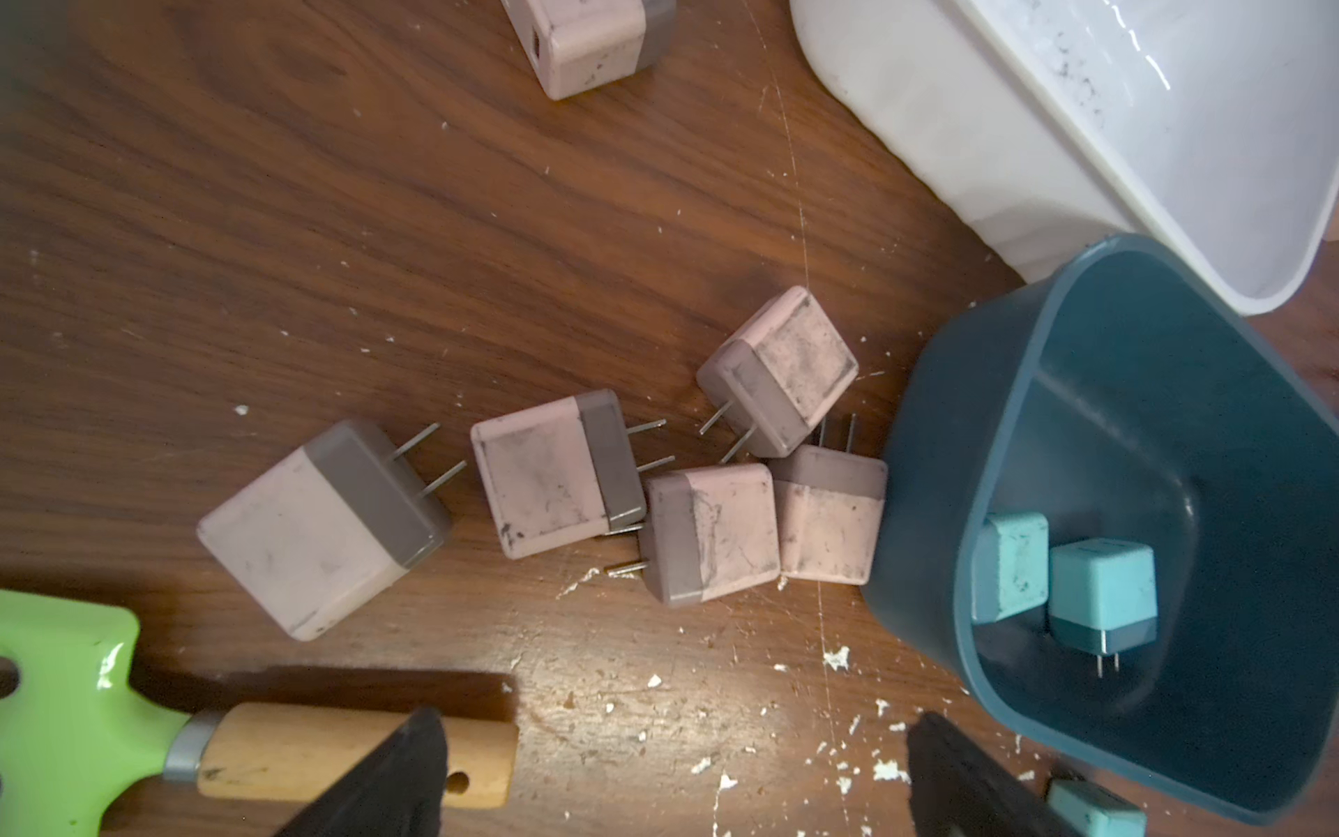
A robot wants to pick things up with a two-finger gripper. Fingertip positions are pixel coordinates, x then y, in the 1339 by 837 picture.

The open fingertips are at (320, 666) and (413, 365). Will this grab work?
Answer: Yes

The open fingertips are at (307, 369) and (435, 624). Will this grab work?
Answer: Yes

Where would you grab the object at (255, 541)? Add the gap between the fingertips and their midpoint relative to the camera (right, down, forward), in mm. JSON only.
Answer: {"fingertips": [[294, 413], [439, 587]], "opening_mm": 64, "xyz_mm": [-91, 17, 143]}

